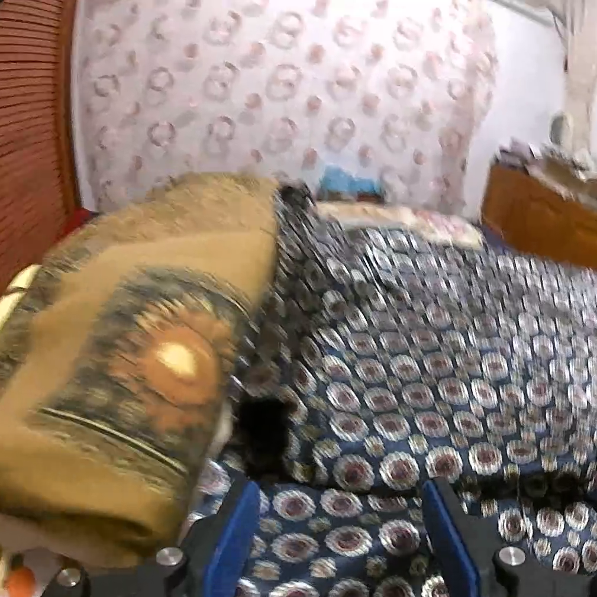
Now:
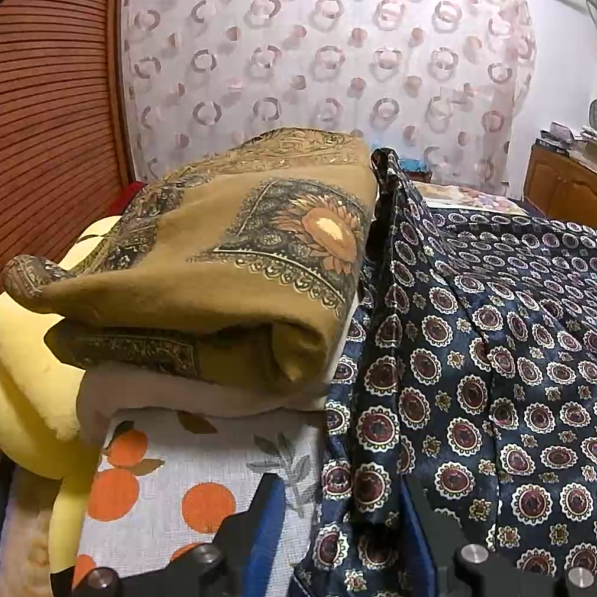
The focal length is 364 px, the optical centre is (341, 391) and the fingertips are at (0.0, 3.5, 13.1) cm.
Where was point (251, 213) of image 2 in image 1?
[95, 340]
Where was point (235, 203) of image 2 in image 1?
[90, 315]
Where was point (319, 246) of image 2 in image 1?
[154, 396]
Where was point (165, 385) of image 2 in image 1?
[40, 535]
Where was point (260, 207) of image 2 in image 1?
[104, 330]
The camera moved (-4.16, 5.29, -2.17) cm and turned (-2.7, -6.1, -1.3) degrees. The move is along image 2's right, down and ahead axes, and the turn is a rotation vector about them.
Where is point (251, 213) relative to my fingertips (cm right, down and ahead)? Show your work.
Match in image 1: (95, 340)
Lens distortion: too large to triangulate
Depth ≈ 14.9 cm
Right of the camera ≈ -4.1 cm
Down from the camera ≈ -8.1 cm
From the fingertips = (right, down, depth) - fingertips = (-4.1, -8.1, 14.9) - (0.0, 3.5, 13.1) = (-4.1, -11.6, 1.8) cm
Would the fingertips close on that exact spot? no
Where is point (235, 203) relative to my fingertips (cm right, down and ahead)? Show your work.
Match in image 1: (90, 315)
Lens distortion: too large to triangulate
Depth ≈ 16.2 cm
Right of the camera ≈ -5.4 cm
Down from the camera ≈ -9.6 cm
From the fingertips = (right, down, depth) - fingertips = (-5.4, -9.6, 16.2) - (0.0, 3.5, 13.1) = (-5.4, -13.1, 3.1) cm
Would the fingertips close on that exact spot? no
